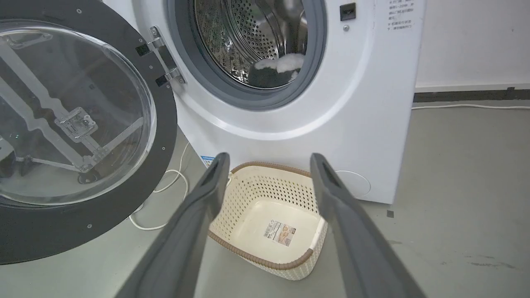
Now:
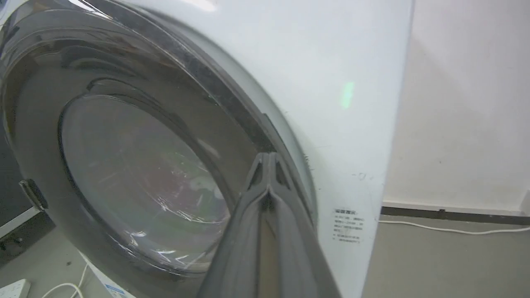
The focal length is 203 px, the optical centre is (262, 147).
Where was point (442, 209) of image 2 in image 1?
[511, 87]
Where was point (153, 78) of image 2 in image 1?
out of view
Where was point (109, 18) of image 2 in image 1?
out of view
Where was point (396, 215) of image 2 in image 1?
[459, 100]
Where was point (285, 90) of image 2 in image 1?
out of view
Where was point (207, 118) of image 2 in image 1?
out of view
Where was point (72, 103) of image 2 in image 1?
out of view
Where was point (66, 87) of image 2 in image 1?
out of view
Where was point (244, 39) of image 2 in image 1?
out of view
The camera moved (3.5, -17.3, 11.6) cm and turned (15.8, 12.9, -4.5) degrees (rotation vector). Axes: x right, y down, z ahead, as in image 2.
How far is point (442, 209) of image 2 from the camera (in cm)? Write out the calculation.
Match in image 1: (511, 87)
Lens distortion: too large to triangulate
Depth ≈ 73.7 cm
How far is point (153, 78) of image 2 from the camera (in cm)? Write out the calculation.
Match in image 1: out of view, so can't triangulate
Depth ≈ 16.6 cm
